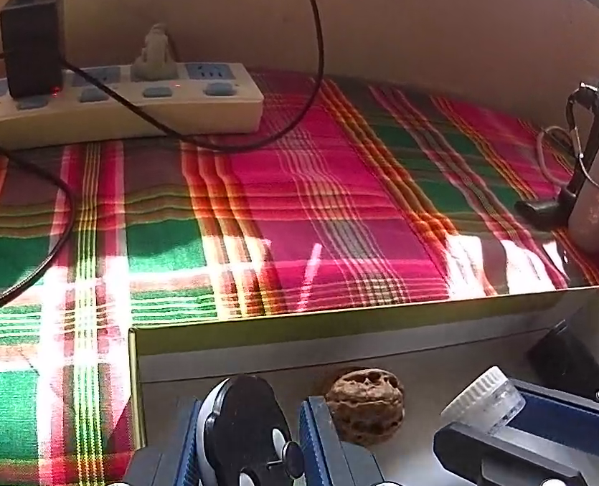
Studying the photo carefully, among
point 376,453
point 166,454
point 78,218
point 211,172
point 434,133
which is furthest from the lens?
point 434,133

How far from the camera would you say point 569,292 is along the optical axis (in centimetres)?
19.9

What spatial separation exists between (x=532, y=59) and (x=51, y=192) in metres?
0.535

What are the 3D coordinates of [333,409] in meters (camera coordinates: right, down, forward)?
(0.012, 0.054, 0.137)

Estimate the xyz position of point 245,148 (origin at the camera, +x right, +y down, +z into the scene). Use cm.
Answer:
(-3.4, -6.1, 28.0)

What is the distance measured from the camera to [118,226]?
20.8 centimetres

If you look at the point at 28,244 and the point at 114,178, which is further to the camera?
the point at 114,178

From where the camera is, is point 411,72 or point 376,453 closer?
point 376,453

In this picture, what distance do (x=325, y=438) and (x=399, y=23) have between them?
418mm

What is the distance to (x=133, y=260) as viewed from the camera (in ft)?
0.633

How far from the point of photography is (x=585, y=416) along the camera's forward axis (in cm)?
12.1

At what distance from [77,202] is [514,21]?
487 millimetres

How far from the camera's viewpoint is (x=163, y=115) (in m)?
0.268

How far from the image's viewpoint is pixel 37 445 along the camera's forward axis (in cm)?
12.2

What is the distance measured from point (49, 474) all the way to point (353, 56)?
1.390 feet

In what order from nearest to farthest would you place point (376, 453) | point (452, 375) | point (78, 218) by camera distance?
point (376, 453) → point (452, 375) → point (78, 218)

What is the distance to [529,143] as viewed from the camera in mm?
447

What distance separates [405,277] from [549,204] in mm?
192

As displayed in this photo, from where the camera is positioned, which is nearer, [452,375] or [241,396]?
[241,396]

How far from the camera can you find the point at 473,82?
1.549ft

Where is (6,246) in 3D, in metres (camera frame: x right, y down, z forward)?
(-0.142, -0.002, 0.182)

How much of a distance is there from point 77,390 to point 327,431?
0.325ft

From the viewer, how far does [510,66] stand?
466 millimetres
